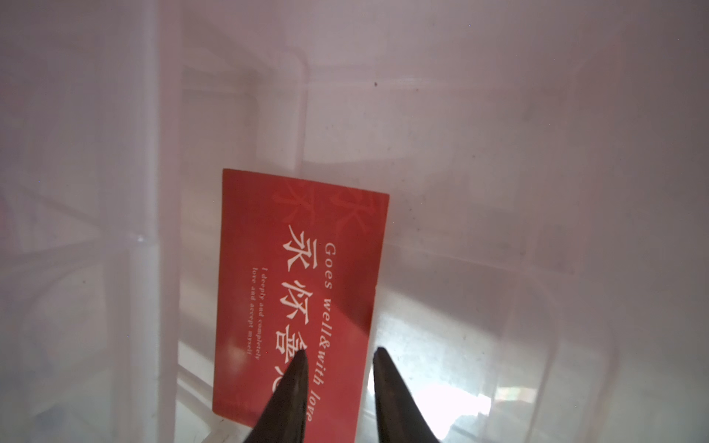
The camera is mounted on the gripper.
> Is the card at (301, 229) sitting left or right of the fingertips?
Left.
> Measured only along the gripper's pointing direction, how far away from the fingertips is the card?
4.4 cm.
